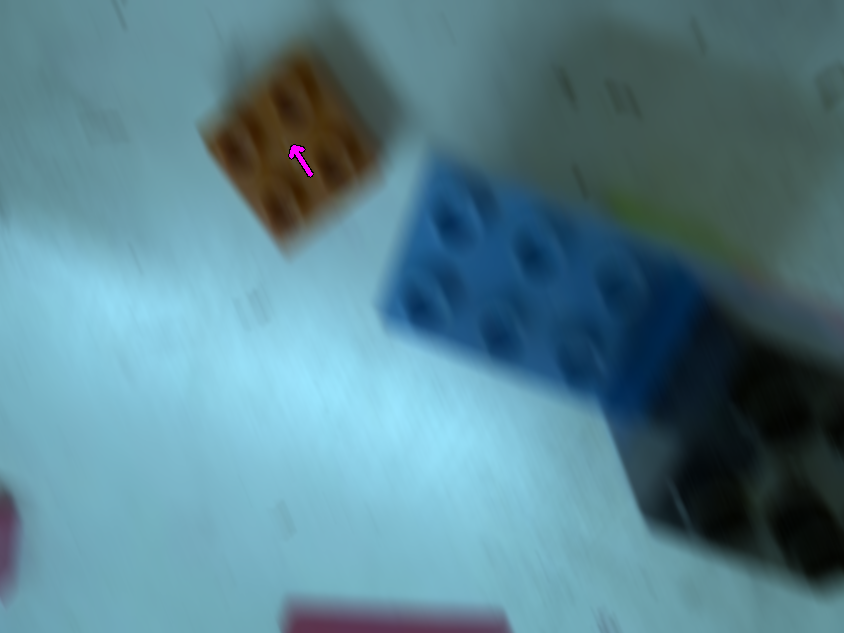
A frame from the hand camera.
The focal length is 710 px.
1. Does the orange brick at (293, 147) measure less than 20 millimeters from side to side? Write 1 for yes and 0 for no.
0
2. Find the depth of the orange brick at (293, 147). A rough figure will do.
Maybe 168 millimeters.
